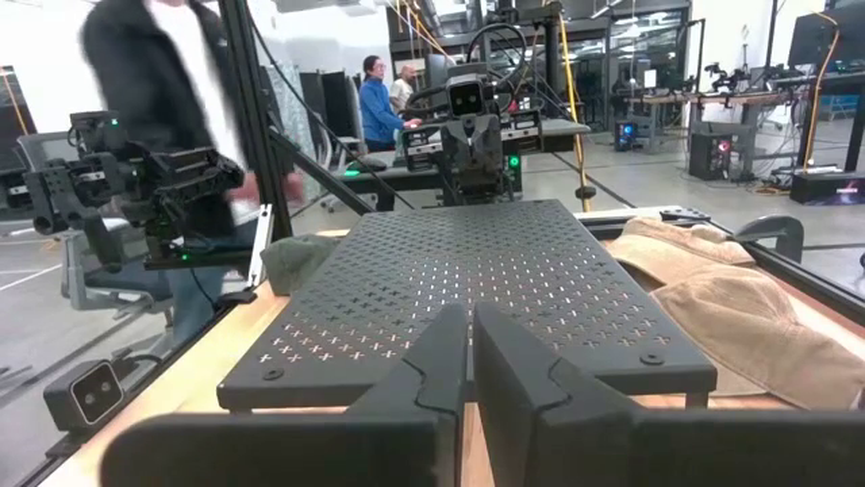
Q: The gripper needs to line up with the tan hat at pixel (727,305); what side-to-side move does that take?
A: Right: 0.245 m.
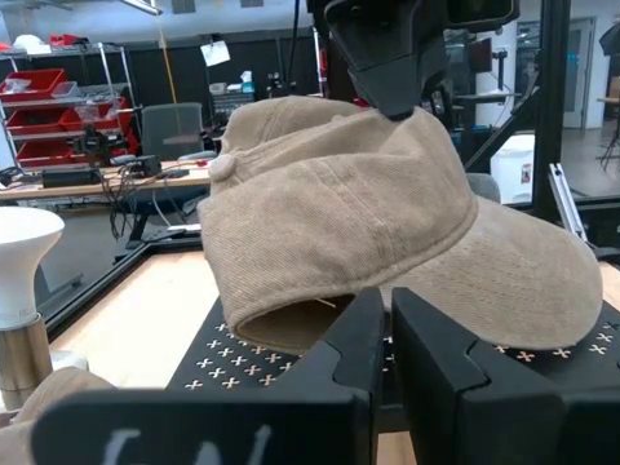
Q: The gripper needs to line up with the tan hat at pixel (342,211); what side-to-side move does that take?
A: Left: 0.014 m.
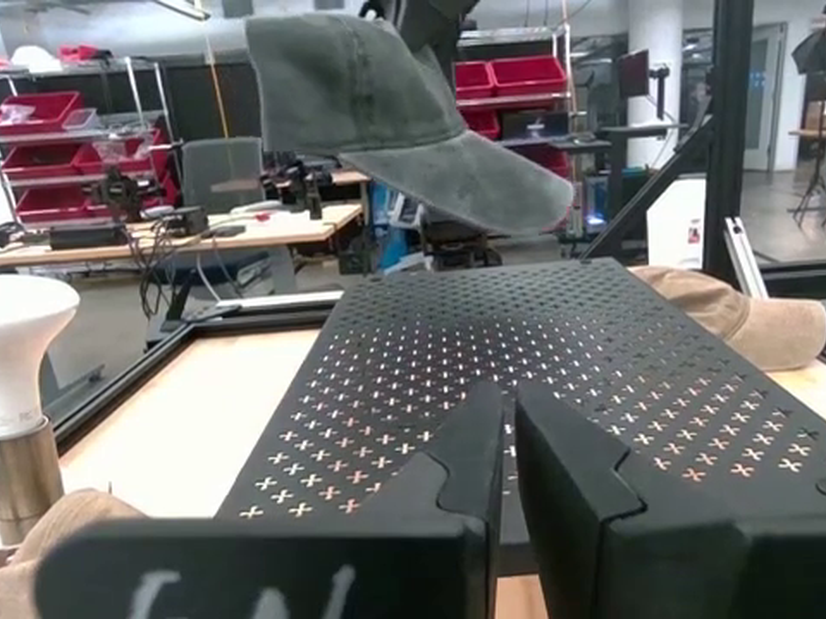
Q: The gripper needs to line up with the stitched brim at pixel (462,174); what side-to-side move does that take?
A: Left: 0.010 m.
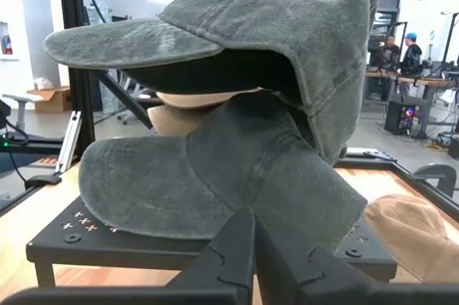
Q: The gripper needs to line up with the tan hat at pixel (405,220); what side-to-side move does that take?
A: Right: 0.210 m.
